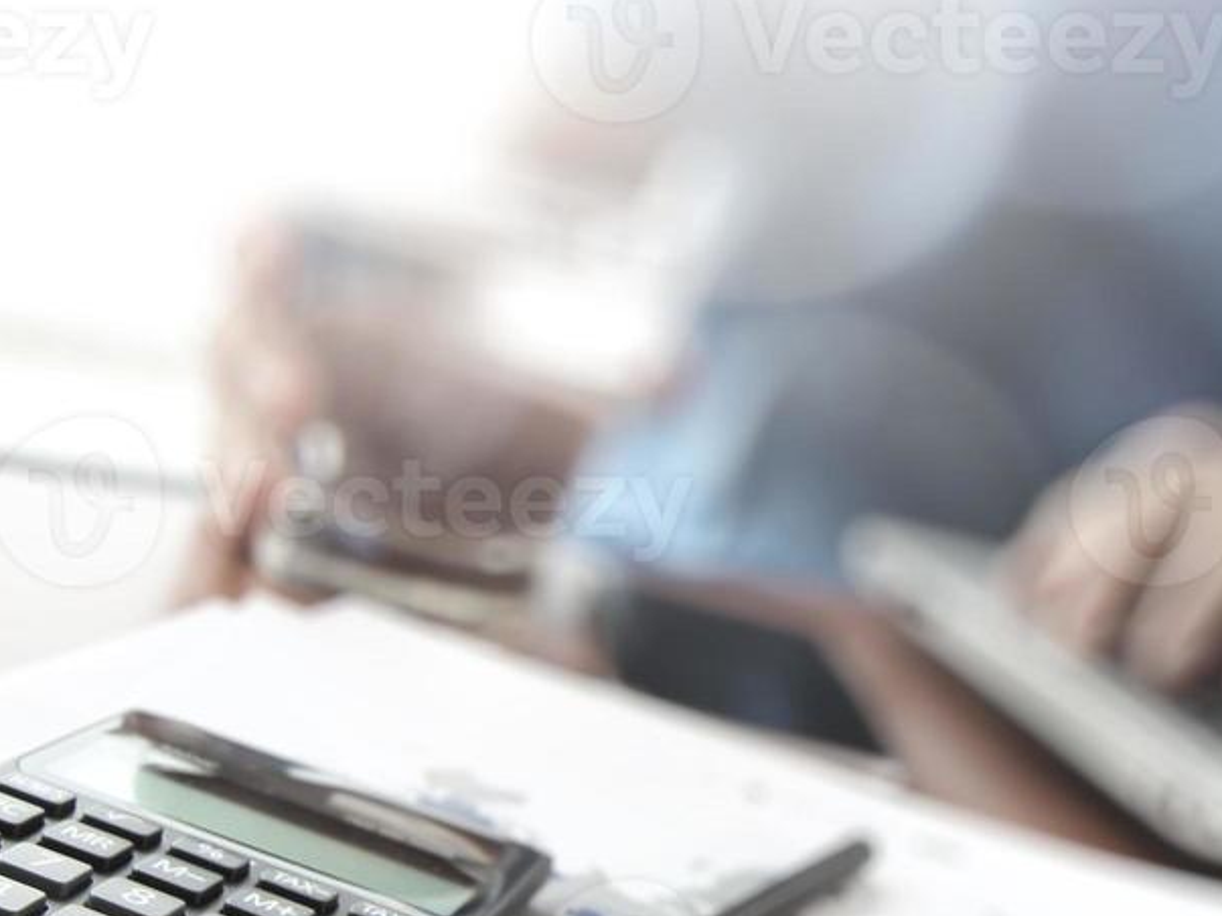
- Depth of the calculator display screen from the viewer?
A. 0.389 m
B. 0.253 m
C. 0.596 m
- A.
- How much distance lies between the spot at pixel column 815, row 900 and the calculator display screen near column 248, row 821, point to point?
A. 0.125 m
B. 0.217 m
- A.
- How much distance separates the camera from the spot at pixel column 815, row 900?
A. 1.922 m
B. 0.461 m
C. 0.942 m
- B.
